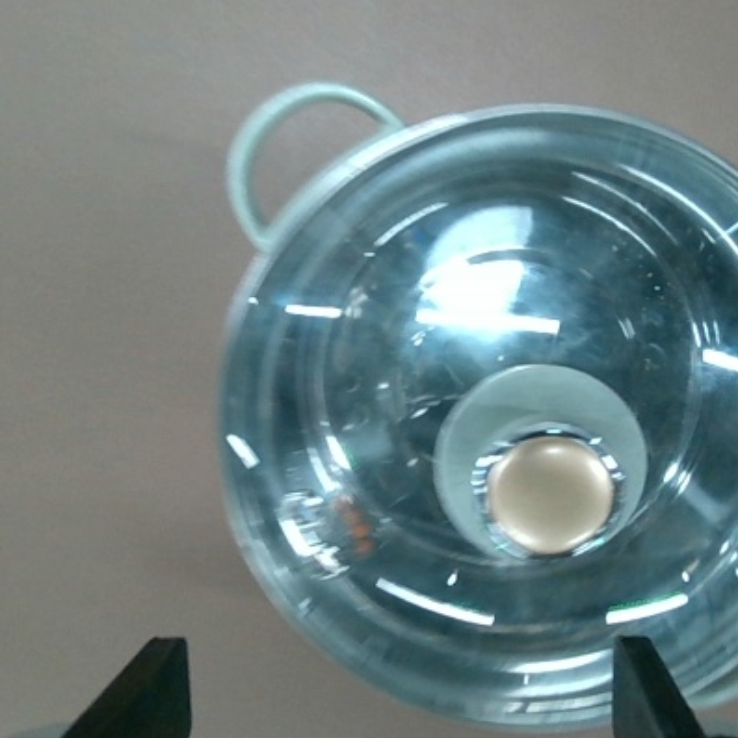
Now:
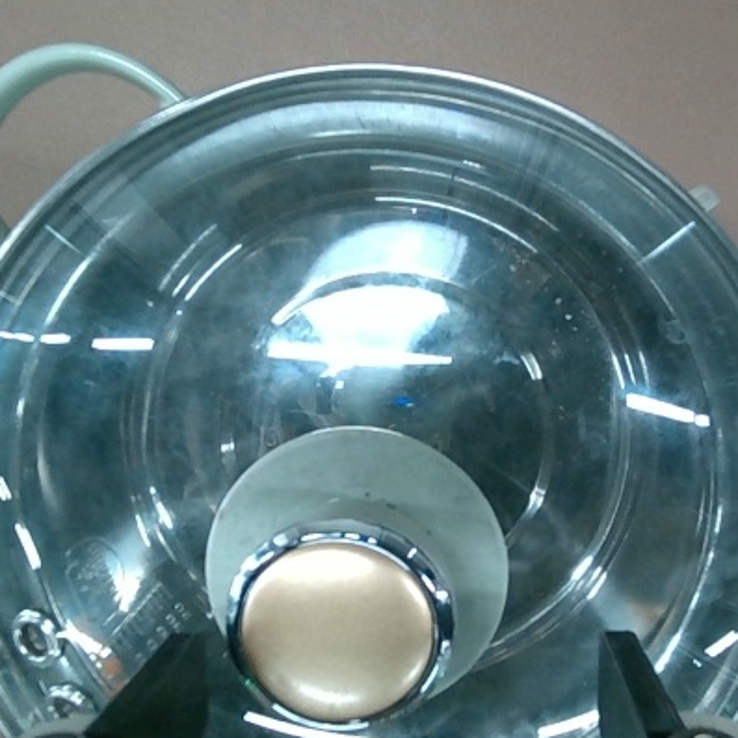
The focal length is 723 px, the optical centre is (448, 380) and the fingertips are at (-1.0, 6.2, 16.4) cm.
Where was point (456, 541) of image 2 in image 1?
[614, 443]
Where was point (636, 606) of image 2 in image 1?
[714, 503]
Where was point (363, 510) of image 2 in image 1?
[558, 418]
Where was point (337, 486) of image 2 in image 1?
[533, 404]
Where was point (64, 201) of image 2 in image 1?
[325, 204]
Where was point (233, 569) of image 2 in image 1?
[467, 460]
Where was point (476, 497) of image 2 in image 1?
[627, 414]
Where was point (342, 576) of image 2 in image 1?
[555, 457]
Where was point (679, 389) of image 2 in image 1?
out of view
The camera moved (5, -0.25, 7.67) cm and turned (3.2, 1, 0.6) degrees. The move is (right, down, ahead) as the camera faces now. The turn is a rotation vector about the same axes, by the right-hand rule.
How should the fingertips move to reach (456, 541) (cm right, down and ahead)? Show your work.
Match in image 1: (614, 443)
Lens distortion: small
With the camera's turn undone = (614, 443) rotated by (-3.2, -1, -0.6) degrees = (603, 482)
Parallax in x = 603 − 456 = 147 px
Pixels from centre = 603 − 448 = 155 px
Depth = (focal length × move right − pixels from centre × move ahead) ÷ parallax = (723 × 5 − 155 × 7.67) ÷ 147 = (3615 − 1188.85) ÷ 147 = 2426.15 ÷ 147 = 16.5 cm
Right of the camera = (x − centre x) × depth ÷ focal length = (456 − 448) × 16.5 ÷ 723 = 0.2 cm
Down from the camera = (y − centre y) × depth ÷ focal length = (541 − 380) × 16.5 ÷ 723 = 3.7 cm
From the fingertips = (right, down, depth) − fingertips = (0.2, 3.7, 16.5) − (-1.0, 6.2, 16.4) = (1.2, -2.5, 0.1) cm
Would closing now pinch that exact spot? no
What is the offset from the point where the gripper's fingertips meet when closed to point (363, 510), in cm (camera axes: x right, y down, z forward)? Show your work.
Match in image 1: (558, 418)
Lens distortion: small
With the camera's turn undone = (558, 418) rotated by (-3.2, -1, -0.6) degrees = (546, 457)
Parallax in x = 546 − 363 = 183 px
Pixels from centre = 546 − 448 = 98 px
Depth = (focal length × move right − pixels from centre × move ahead) ÷ parallax = (723 × 5 − 98 × 7.67) ÷ 183 = (3615 − 751.66) ÷ 183 = 2863.34 ÷ 183 = 15.6 cm
Right of the camera = (x − centre x) × depth ÷ focal length = (363 − 448) × 15.6 ÷ 723 = -1.8 cm
Down from the camera = (y − centre y) × depth ÷ focal length = (510 − 380) × 15.6 ÷ 723 = 2.8 cm
From the fingertips = (right, down, depth) − fingertips = (-1.8, 2.8, 15.6) − (-1.0, 6.2, 16.4) = (-0.8, -3.4, -0.8) cm
Would closing now pinch that exact spot? no
